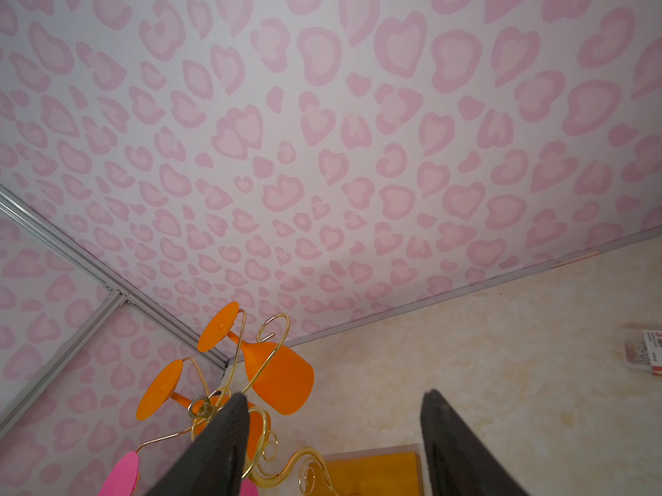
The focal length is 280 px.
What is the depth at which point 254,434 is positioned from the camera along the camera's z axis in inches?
15.71

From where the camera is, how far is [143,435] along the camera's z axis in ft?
2.474

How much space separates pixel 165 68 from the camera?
470 mm

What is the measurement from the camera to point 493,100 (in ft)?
1.361

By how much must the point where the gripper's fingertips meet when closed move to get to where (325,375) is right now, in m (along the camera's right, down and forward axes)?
(-0.013, 0.239, 0.578)

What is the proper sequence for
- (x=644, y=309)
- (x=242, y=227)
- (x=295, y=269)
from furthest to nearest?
(x=295, y=269) > (x=242, y=227) > (x=644, y=309)

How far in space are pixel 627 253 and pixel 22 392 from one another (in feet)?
3.942

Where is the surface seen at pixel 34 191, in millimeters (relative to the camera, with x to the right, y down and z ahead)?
(-708, -126, 665)

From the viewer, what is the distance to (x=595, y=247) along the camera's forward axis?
0.513 meters

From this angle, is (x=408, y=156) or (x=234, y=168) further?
(x=234, y=168)

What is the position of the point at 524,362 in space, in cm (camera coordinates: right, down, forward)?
(31.3, 17.3, 44.8)

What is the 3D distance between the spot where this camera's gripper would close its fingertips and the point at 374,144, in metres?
0.453

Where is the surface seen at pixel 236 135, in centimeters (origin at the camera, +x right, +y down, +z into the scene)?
(-17.6, -19.5, 51.7)

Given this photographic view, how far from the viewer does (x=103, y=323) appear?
75.9 centimetres

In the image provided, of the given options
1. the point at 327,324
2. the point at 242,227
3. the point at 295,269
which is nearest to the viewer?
the point at 242,227

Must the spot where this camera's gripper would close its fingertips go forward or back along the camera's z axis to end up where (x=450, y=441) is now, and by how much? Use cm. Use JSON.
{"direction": "back", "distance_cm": 2.3}

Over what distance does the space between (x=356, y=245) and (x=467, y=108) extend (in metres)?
0.311

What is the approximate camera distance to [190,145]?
1.783ft

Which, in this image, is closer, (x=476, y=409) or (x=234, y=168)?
(x=476, y=409)

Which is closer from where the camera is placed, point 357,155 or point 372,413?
point 357,155

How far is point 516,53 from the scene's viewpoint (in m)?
0.379

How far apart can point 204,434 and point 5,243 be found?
940mm

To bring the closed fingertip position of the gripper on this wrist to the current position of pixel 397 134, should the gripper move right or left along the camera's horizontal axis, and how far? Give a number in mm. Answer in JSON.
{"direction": "right", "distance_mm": 112}

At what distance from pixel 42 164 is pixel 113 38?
0.360m

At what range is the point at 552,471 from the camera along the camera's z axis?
1.147 feet

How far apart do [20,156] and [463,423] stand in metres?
0.926

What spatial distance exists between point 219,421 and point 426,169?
493 mm
